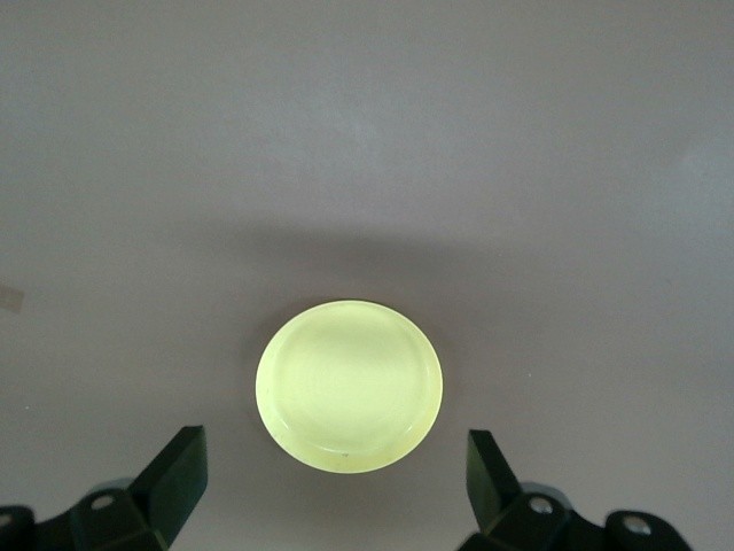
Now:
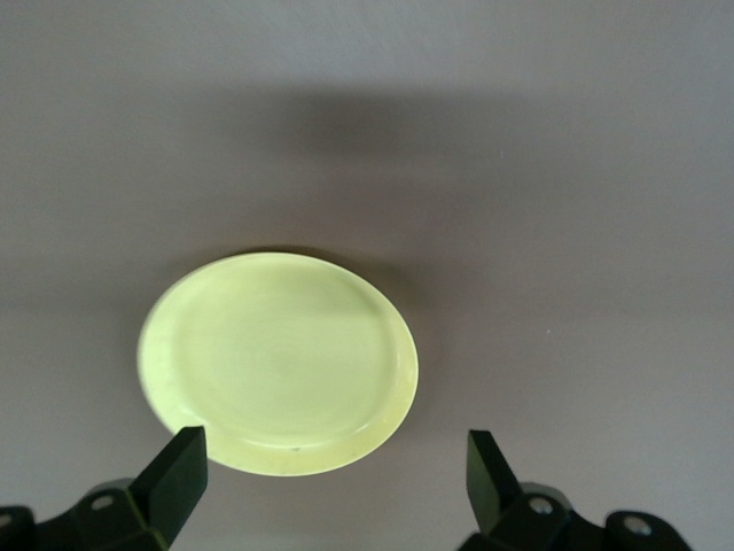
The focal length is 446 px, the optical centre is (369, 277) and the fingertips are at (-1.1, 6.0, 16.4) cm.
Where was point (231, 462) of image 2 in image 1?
[300, 457]
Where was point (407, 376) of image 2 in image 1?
[433, 399]
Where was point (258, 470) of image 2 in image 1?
[319, 466]
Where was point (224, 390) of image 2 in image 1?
[303, 401]
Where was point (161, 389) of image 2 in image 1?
[263, 394]
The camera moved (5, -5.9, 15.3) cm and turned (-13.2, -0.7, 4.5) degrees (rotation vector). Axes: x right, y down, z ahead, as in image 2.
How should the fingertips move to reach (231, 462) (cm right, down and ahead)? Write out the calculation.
In image 1: (300, 457)
Lens distortion: small
Corrected for the turn = (300, 457) rotated by (13.2, 0.7, -4.5) degrees = (319, 350)
Shift in y = 350 - 462 = -112 px
Pixels from centre = 350 - 277 = 73 px
Depth = (focal length · move down - pixels from centre · move ahead) / shift = (446 · (-5.9) - 73 · 15.3) / (-112) = (-2631.4 - 1116.9) / (-112) = -3748.3 / (-112) = 33.5 cm
Right of the camera ≈ -10.5 cm
Down from the camera ≈ 14.0 cm
Offset = (right, down, depth) - fingertips = (-10.5, 14.0, 33.5) - (-1.1, 6.0, 16.4) = (-9.4, 8.0, 17.1) cm
Between the fingers? no
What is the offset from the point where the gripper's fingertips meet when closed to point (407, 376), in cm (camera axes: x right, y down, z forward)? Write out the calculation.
In image 1: (433, 399)
Lens distortion: small
Corrected for the turn = (433, 399) rotated by (13.2, 0.7, -4.5) degrees = (441, 288)
Shift in y = 288 - 376 = -88 px
Pixels from centre = 288 - 277 = 11 px
Depth = (focal length · move down - pixels from centre · move ahead) / shift = (446 · (-5.9) - 11 · 15.3) / (-88) = (-2631.4 - 168.3) / (-88) = -2799.7 / (-88) = 31.8 cm
Right of the camera = (x - centre x) · depth / focal length = (407 - 369) · 31.8 / 446 = 2.7 cm
Down from the camera = (y - centre y) · depth / focal length = (376 - 277) · 31.8 / 446 = 7.1 cm
Offset = (right, down, depth) - fingertips = (2.7, 7.1, 31.8) - (-1.1, 6.0, 16.4) = (3.8, 1.1, 15.4) cm
Between the fingers? no
